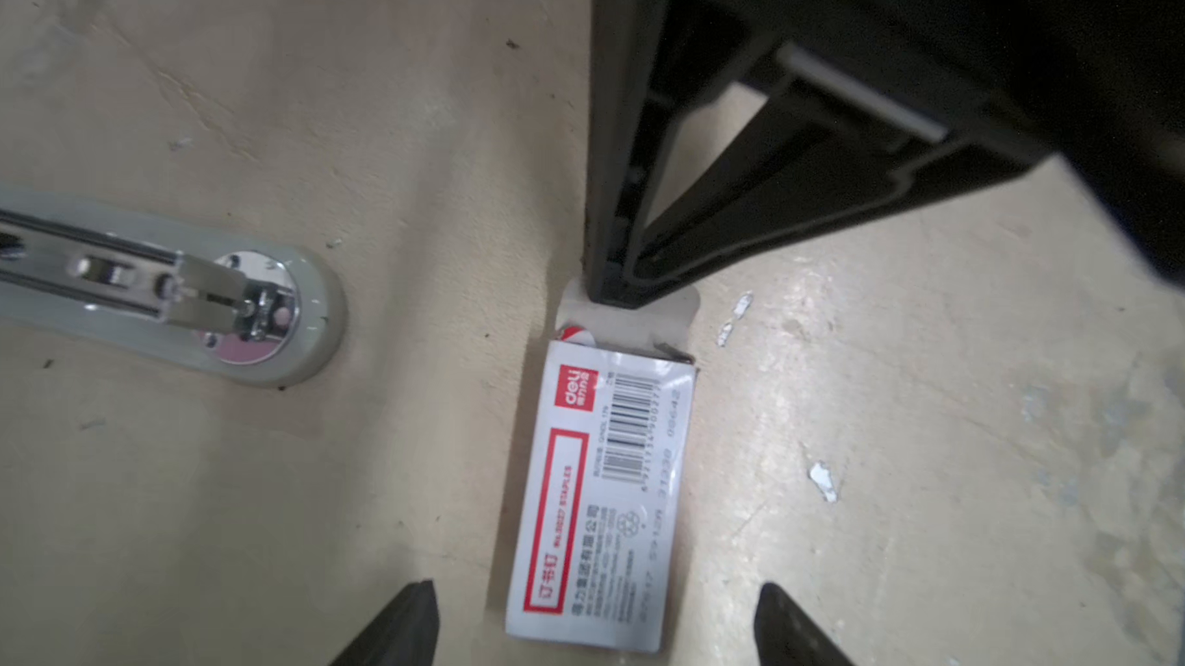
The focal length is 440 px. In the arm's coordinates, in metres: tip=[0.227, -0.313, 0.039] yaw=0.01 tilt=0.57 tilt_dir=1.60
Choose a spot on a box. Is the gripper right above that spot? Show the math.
Box: pixel (587, 591)
Spot straight below the gripper: (588, 584)
Gap right in the picture ≈ 0.000 m
Gap up in the picture ≈ -0.001 m
Picture right, in the arm's axes = (cos(yaw), sin(yaw)) = (cos(0.01), sin(0.01)) = (1.000, 0.010)
Picture up, in the arm's axes = (-sin(yaw), cos(yaw)) = (-0.010, 1.000)
Move = gap right · picture right + gap up · picture up = 0.000 · (1.000, 0.010) + (-0.001) · (-0.010, 1.000) = (0.000, -0.001) m
Target = tip + move = (0.227, -0.313) + (0.000, -0.001) = (0.227, -0.314) m
Length of the move = √(0.000² + (-0.001)²) = 0.001 m
Lined up (within 0.02 m)? 0.001 < 0.02, so yes
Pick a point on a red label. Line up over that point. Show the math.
Red label: pixel (579, 380)
Spot straight below the gripper: (588, 584)
Gap right in the picture ≈ -0.003 m
Gap up in the picture ≈ 0.048 m
Picture right, in the arm's axes = (cos(yaw), sin(yaw)) = (cos(0.01), sin(0.01)) = (1.000, 0.010)
Picture up, in the arm's axes = (-sin(yaw), cos(yaw)) = (-0.010, 1.000)
Move = gap right · picture right + gap up · picture up = -0.003 · (1.000, 0.010) + 0.048 · (-0.010, 1.000) = (-0.003, 0.048) m
Target = tip + move = (0.227, -0.313) + (-0.003, 0.048) = (0.224, -0.265) m
Length of the move = √((-0.003)² + 0.048²) = 0.048 m
Lined up before the move (within 0.02 m)? 0.048 ≥ 0.02, so no
